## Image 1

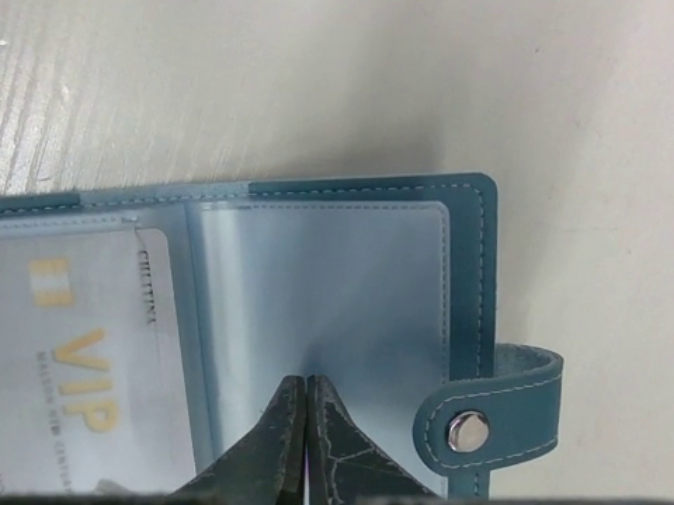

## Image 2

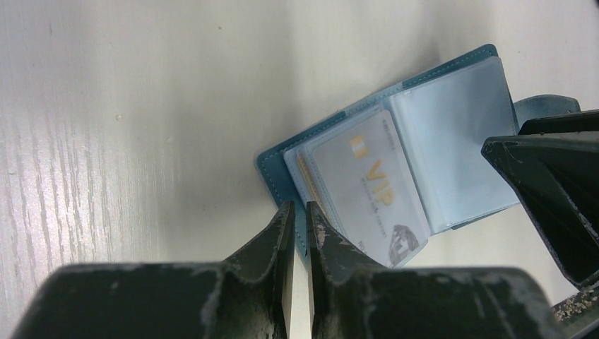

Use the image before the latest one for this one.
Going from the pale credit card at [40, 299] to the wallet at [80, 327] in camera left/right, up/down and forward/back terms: 0.008 metres right, 0.007 metres down and 0.003 metres forward.
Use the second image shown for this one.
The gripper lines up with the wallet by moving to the right.
